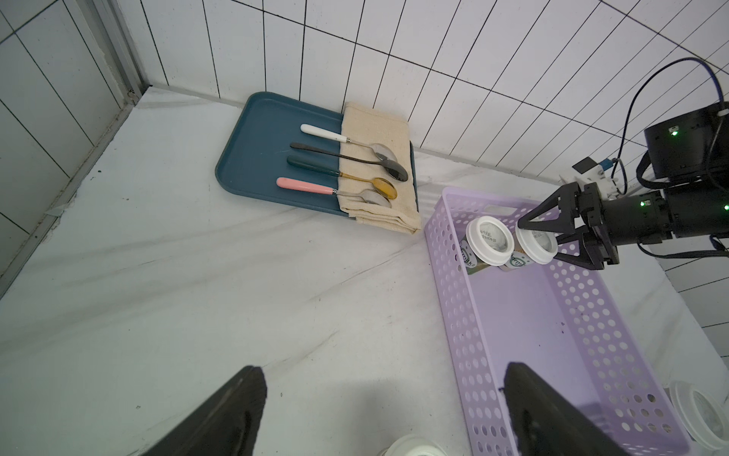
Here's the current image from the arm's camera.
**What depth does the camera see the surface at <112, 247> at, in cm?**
27.9 centimeters.

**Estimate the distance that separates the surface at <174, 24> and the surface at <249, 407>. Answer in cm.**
51.7 centimeters.

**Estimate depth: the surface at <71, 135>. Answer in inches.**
13.1 inches.

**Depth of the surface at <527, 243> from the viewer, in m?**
0.361 meters.

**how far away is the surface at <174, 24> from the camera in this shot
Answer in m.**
0.379 meters.

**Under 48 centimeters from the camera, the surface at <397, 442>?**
Yes.

